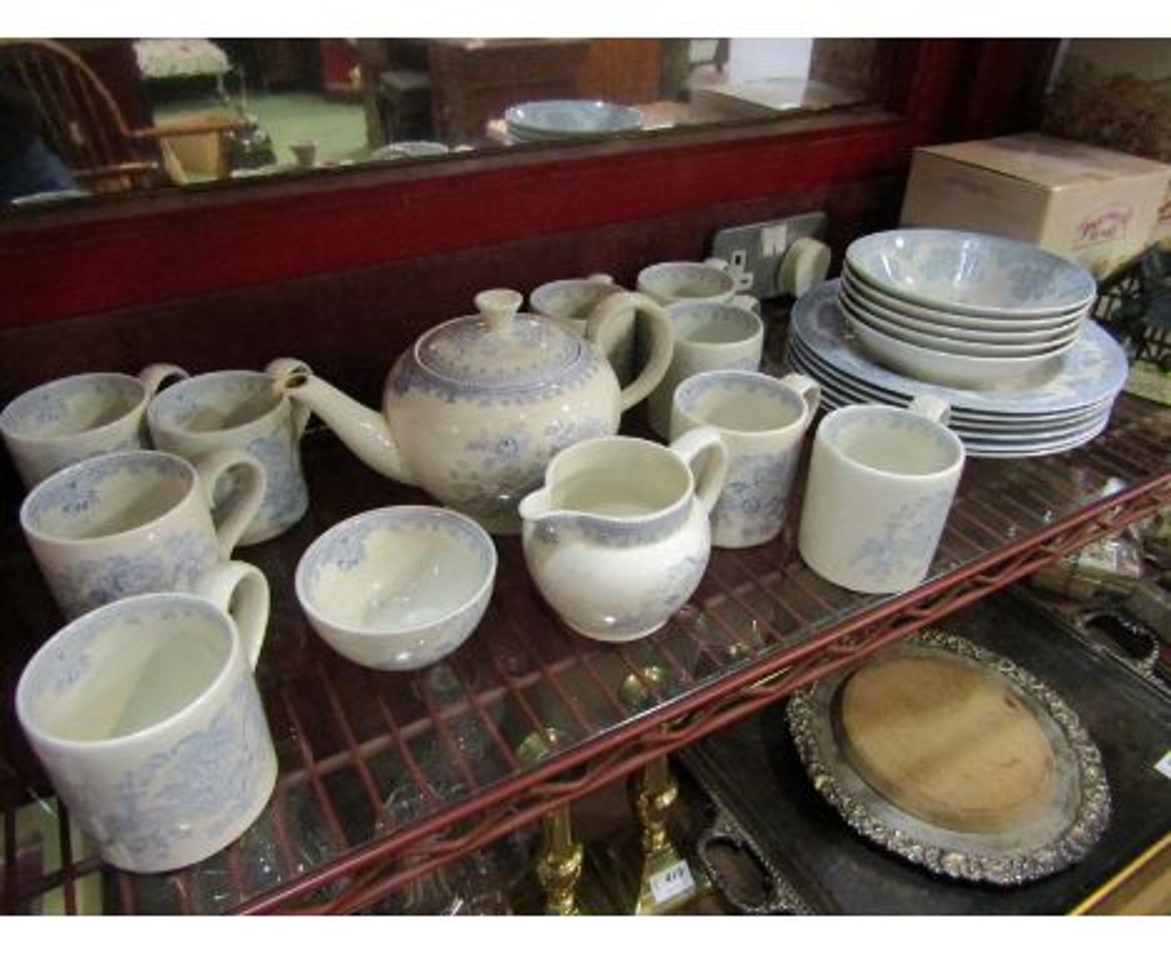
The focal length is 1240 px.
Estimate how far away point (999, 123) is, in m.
1.19
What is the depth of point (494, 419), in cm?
78.6
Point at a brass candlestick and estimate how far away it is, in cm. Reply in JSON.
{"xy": [656, 814], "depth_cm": 107.0}
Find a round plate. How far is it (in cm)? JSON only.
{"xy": [1049, 396], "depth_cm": 91.4}
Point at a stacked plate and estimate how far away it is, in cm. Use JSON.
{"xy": [974, 414], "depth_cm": 89.6}
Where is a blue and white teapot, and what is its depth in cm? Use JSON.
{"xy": [491, 399], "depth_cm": 78.6}
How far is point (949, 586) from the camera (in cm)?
84.0
